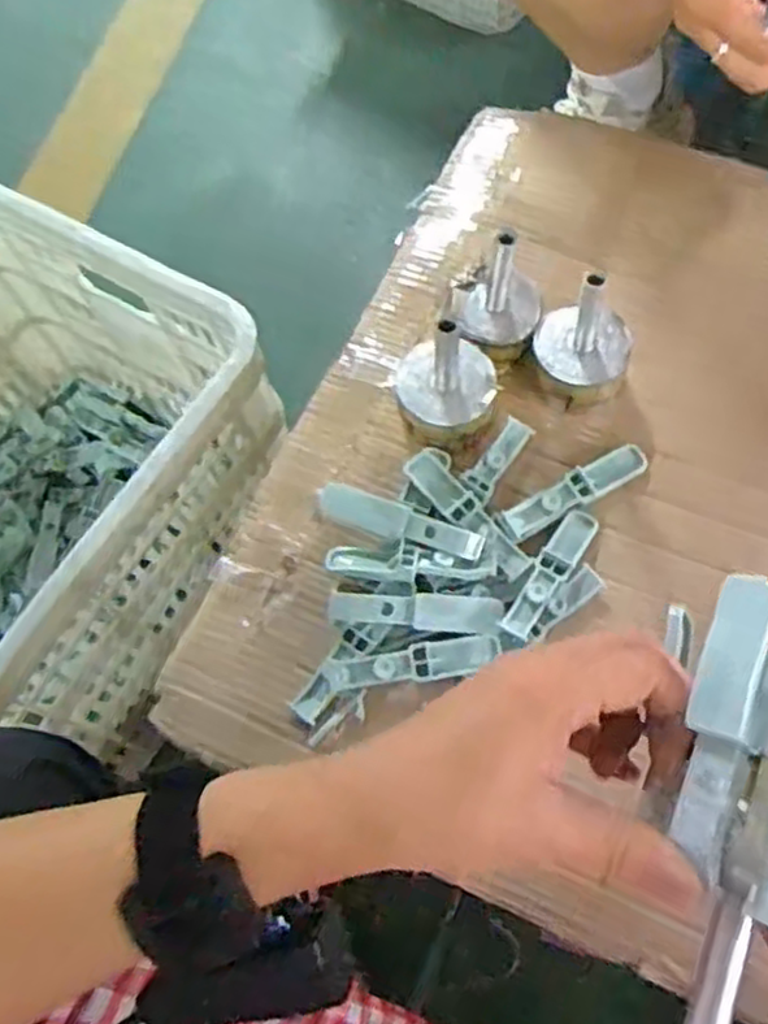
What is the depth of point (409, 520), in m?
0.517
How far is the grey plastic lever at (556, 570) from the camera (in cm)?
52.5
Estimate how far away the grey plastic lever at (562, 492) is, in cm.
54.8
